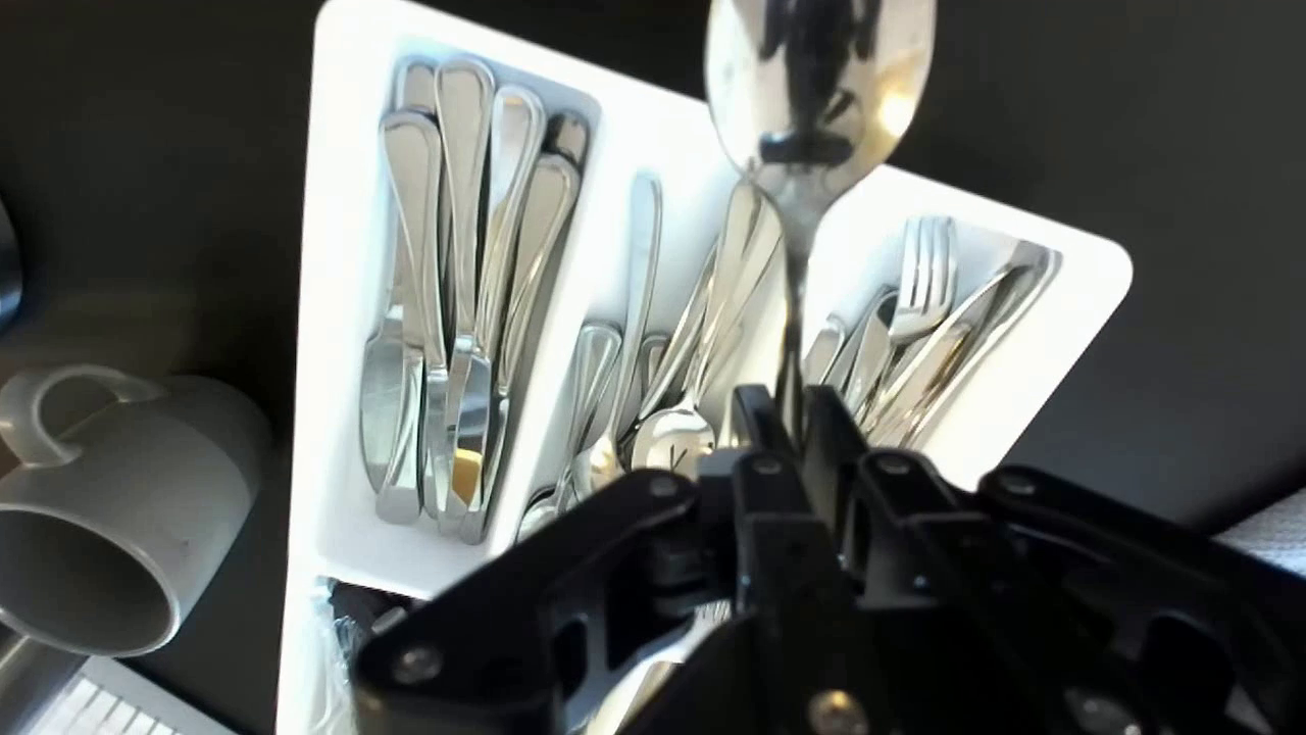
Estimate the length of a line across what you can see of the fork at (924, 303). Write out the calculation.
Physical size ≈ 2.1 cm
Edge pixels: (897, 299), (951, 307)
Size in the image = √((951 - 897)² + (307 - 299)²) = 55 px
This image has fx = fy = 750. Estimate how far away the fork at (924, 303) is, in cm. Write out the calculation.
Distance from the camera = focal length × physical size / size in the image = 750 × 2.1 / 55 = 28.6 cm
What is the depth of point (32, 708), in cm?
36.6
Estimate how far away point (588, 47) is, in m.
0.277
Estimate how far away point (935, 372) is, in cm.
33.1
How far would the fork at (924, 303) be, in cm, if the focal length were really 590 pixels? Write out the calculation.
Distance from the camera = focal length × physical size / size in the image = 590 × 2.1 / 55 = 22.5 cm
